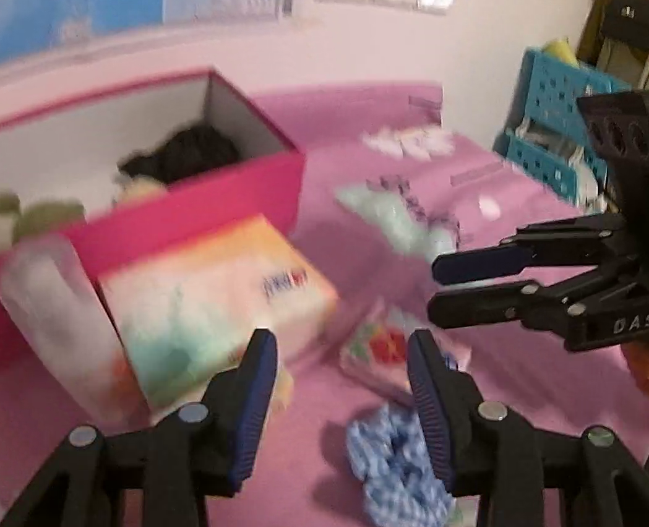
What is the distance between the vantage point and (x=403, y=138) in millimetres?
505

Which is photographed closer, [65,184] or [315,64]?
[65,184]

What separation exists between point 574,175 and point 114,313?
884mm

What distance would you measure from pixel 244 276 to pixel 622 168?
0.220m

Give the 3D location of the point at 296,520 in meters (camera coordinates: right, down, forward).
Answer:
(-0.016, 0.140, 0.173)

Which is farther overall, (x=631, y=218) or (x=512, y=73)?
(x=512, y=73)

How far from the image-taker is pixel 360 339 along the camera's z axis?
233 millimetres

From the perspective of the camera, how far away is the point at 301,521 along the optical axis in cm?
17.3

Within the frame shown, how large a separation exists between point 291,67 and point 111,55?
217 millimetres

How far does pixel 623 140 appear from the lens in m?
0.132

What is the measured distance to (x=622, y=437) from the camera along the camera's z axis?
0.212 m

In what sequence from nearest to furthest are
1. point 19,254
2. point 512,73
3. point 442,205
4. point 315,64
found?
point 19,254
point 442,205
point 315,64
point 512,73

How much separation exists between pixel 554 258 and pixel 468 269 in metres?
0.054

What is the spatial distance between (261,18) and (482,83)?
0.508m

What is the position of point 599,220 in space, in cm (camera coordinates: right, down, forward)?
(16.6, -2.4, 18.6)

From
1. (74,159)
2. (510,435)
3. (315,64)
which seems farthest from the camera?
(315,64)

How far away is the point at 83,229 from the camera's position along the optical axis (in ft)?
0.584

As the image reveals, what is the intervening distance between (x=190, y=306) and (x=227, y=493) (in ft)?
0.462

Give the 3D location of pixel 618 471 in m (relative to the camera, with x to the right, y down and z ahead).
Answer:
(0.058, 0.043, 0.050)

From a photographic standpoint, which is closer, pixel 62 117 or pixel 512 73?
pixel 62 117

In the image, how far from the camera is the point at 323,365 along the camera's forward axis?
247 mm

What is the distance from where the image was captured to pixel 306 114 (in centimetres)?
45.1

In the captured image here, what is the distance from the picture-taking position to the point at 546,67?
2.153 feet
